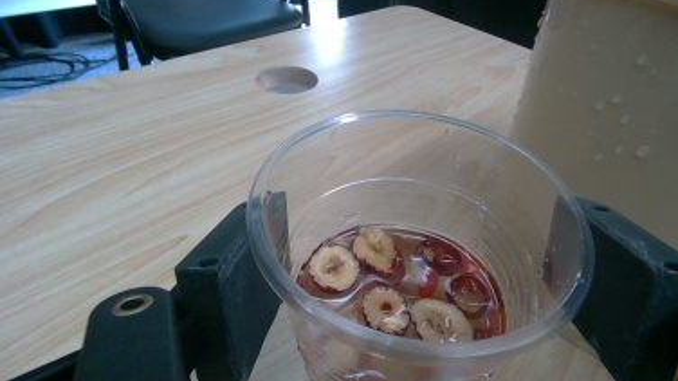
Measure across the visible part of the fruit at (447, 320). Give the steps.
Physical span: about 1.3 cm
Opposite edges: (413, 320), (467, 320)
Span in pixels = 467 - 413 = 54 px
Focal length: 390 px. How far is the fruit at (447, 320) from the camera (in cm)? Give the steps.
Distance = focal length * physical span / span in pixels = 390 * 1.3 / 54 = 9.4 cm
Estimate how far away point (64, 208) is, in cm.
19.5
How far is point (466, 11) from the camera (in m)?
1.29
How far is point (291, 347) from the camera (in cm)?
15.3
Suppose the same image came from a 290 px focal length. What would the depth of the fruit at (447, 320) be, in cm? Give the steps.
Distance = focal length * physical span / span in pixels = 290 * 1.3 / 54 = 7.0 cm
